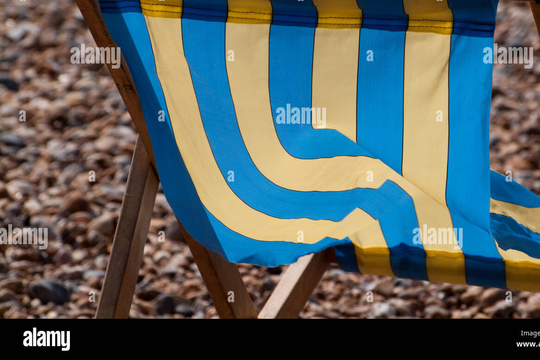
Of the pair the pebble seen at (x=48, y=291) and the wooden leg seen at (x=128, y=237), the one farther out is the pebble.
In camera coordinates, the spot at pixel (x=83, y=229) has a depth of 1739 millimetres.
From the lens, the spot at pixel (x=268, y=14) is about 1005 millimetres away.
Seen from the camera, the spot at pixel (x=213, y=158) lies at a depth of 1057 millimetres.
